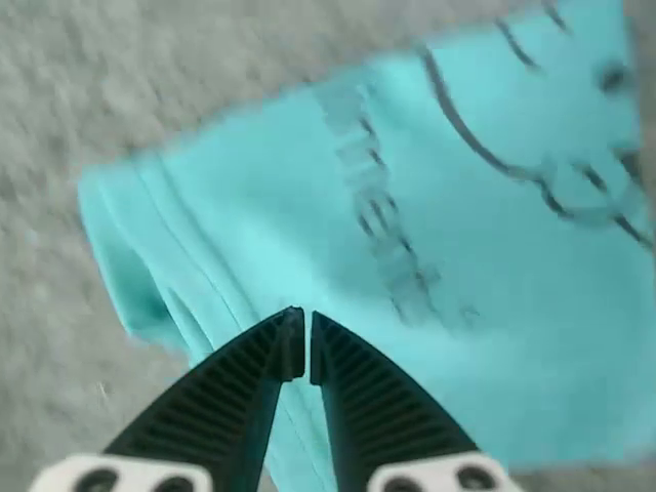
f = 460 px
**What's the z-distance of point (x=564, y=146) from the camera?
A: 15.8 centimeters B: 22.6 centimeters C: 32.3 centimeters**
A: 15.8 centimeters

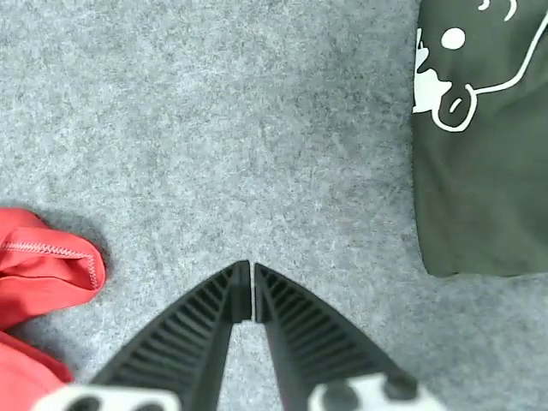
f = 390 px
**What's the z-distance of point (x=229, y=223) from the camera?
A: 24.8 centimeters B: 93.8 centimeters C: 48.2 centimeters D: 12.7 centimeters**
A: 24.8 centimeters

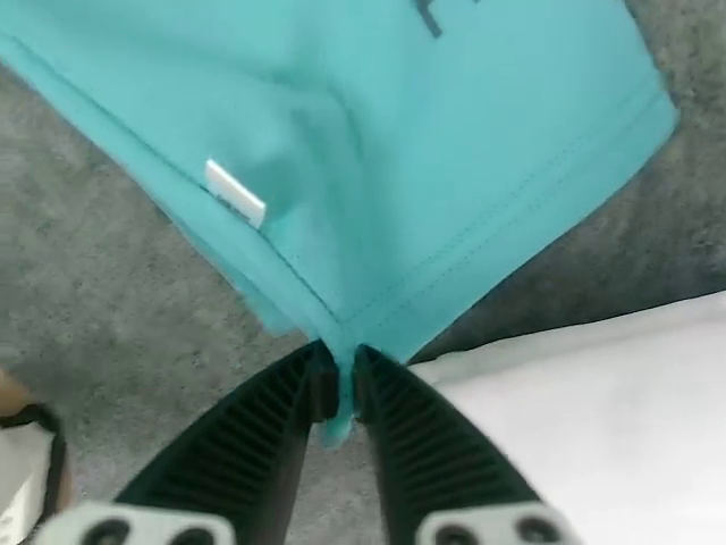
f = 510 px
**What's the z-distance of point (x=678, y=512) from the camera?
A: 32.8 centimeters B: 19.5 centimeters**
B: 19.5 centimeters

